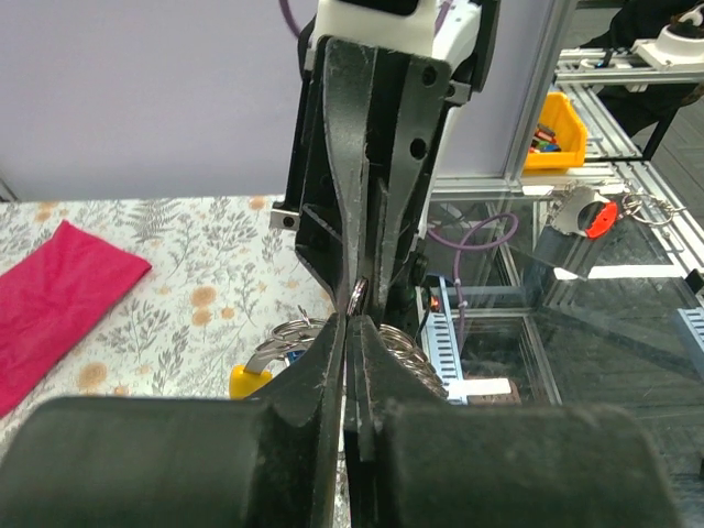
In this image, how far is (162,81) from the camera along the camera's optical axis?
0.708m

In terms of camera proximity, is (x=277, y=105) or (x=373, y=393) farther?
(x=277, y=105)

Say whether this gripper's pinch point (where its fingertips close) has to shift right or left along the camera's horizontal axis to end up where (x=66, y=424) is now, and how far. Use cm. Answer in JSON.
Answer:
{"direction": "left", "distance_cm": 1.8}

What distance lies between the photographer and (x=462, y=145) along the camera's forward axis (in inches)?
31.61

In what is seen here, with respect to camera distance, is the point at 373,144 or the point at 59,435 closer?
the point at 59,435

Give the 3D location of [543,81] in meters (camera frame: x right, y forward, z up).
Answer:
(0.307, 0.687, 0.305)

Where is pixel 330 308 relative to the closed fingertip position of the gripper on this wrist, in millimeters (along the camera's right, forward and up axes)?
(-32, 493, -39)

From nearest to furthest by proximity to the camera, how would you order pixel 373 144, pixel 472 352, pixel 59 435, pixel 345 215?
pixel 59 435 → pixel 345 215 → pixel 373 144 → pixel 472 352

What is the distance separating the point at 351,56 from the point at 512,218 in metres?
0.654

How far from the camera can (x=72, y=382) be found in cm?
56.9

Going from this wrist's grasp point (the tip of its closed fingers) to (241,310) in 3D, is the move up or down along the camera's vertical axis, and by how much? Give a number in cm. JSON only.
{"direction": "down", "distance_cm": 4.3}

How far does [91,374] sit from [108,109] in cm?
46.1

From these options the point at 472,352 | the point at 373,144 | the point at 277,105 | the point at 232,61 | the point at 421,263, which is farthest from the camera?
the point at 277,105

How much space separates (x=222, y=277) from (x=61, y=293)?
244mm

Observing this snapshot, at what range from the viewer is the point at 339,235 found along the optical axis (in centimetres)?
17.9

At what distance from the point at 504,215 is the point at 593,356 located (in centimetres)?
29.6

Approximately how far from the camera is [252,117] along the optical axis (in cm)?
75.5

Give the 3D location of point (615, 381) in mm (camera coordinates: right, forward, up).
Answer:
(342, 555, -146)

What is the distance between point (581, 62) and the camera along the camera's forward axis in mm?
1155

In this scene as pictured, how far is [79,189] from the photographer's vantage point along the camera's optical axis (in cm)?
86.8

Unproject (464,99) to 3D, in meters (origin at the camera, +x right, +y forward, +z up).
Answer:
(0.053, 0.206, 0.083)

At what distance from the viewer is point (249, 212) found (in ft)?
2.595

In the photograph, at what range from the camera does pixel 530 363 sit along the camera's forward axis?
22.63 inches

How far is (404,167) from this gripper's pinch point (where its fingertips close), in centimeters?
7.1

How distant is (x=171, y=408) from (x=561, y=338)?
65.1 centimetres

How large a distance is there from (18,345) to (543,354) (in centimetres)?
72.6
